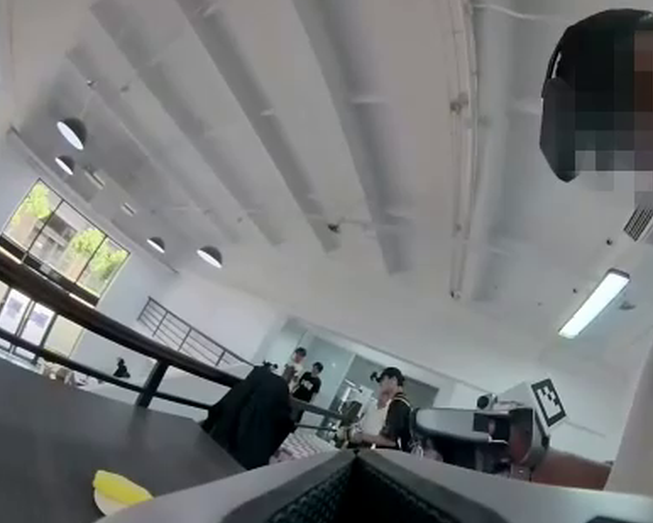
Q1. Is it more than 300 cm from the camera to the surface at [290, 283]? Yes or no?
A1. yes

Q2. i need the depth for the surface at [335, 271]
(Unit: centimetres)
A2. 538.6 cm

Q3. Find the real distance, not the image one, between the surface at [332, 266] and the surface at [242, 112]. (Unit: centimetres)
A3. 324.4 cm

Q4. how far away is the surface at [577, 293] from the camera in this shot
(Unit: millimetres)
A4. 2415 mm

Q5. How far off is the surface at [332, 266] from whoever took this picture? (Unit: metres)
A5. 5.485 m

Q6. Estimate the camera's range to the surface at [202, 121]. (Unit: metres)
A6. 4.174 m

